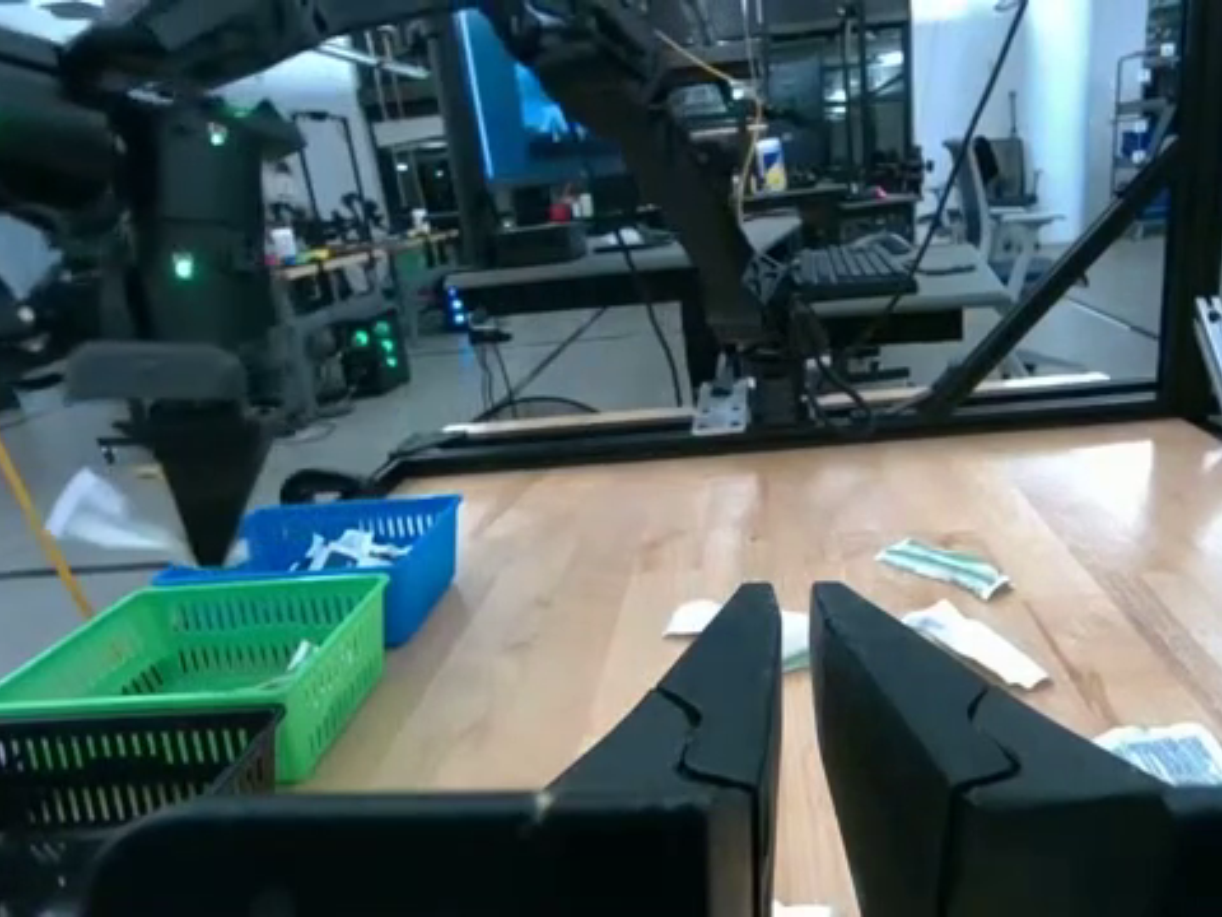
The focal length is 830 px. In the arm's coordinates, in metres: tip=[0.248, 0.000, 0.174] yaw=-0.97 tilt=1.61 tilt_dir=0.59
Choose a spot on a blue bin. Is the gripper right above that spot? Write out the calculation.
Blue bin: at (411, 597)
Where the gripper would land: below the image
Error right in the image ≈ -0.202 m
Error up in the image ≈ 0.341 m
Image right, in the arm's axes = (cos(yaw), sin(yaw)) = (cos(-0.97), sin(-0.97)) = (0.565, -0.825)
Image up, in the arm's axes = (-sin(yaw), cos(yaw)) = (0.825, 0.565)
Move = error right · image right + error up · image up = -0.202 · (0.565, -0.825) + 0.341 · (0.825, 0.565) = (0.167, 0.359) m
New position = tip + move = (0.248, 0.000) + (0.167, 0.359) = (0.415, 0.359) m
Distance to move = √(0.167² + 0.359²) = 0.396 m
Lined up (within 0.02 m)? 0.396 ≥ 0.02, so no
